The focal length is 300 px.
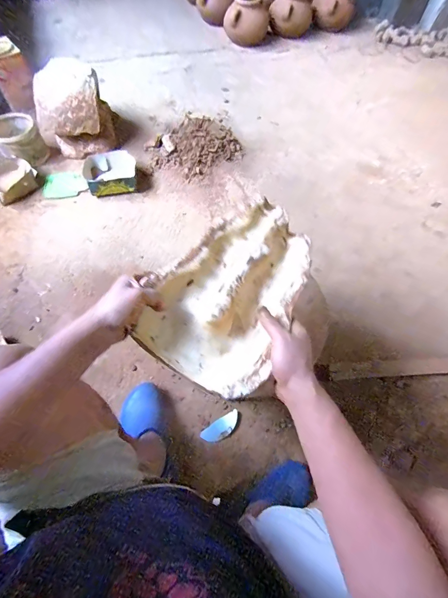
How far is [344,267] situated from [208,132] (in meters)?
0.867

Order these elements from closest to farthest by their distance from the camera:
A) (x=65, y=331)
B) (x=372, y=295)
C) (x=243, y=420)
(x=65, y=331)
(x=243, y=420)
(x=372, y=295)

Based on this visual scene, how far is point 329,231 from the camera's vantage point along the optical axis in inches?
47.72

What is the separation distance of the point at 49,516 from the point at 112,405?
17.53 inches

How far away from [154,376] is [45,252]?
0.613m

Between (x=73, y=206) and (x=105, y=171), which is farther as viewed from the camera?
(x=105, y=171)

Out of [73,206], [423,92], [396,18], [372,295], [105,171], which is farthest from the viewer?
[396,18]

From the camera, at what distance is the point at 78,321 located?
1.286ft

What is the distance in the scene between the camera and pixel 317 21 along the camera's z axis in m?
1.944

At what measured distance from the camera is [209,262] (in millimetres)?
523

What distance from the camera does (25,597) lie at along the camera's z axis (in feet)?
1.167

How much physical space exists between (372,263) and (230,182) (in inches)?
26.62

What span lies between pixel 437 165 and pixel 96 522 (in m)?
1.827

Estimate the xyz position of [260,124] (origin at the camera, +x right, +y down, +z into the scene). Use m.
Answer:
(0.190, -0.898, 1.521)

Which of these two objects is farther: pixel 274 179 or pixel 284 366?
pixel 274 179

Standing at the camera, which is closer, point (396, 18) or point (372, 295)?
point (372, 295)

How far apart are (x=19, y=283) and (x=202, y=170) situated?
846 mm

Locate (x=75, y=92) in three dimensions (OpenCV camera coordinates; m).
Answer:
(-0.598, -0.830, 1.189)

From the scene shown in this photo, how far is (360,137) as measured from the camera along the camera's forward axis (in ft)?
4.845

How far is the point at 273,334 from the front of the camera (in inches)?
17.21

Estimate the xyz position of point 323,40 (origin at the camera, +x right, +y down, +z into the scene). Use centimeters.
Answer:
(67.3, -175.0, 200.4)

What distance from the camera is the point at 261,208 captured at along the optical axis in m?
0.563

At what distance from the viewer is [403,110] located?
165.0 centimetres
